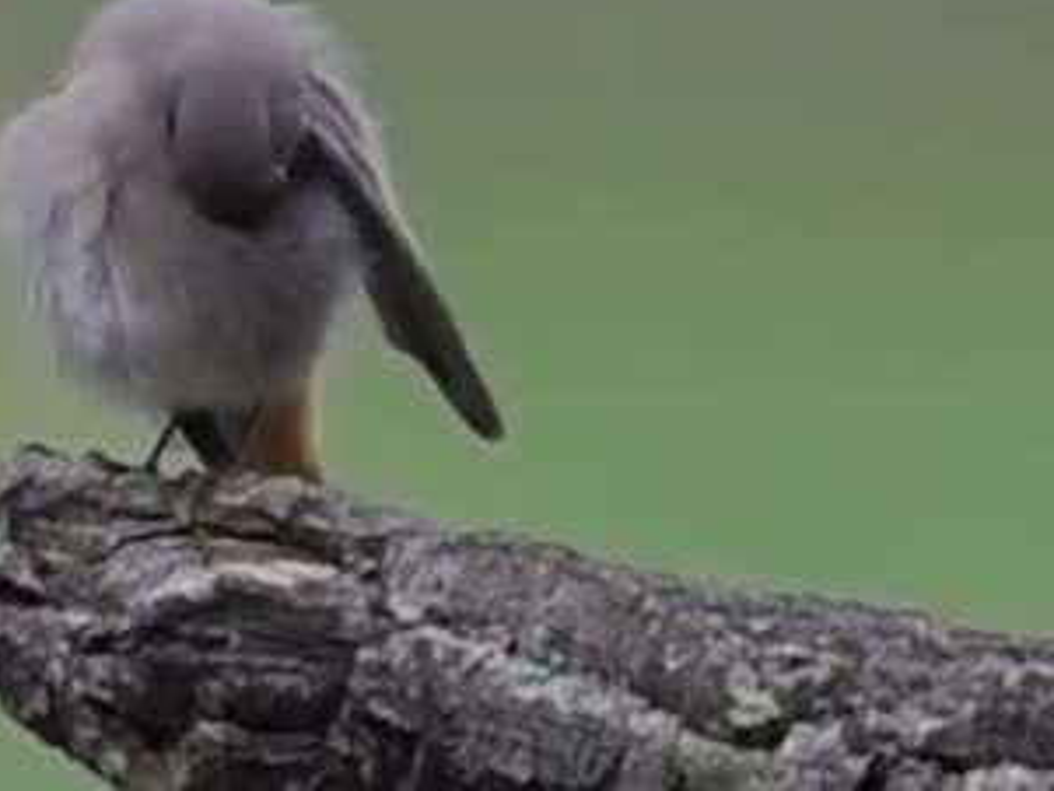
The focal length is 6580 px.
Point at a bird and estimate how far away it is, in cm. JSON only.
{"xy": [215, 222], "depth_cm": 119.1}
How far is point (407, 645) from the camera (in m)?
1.07
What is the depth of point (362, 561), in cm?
109.5
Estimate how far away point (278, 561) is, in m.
1.10
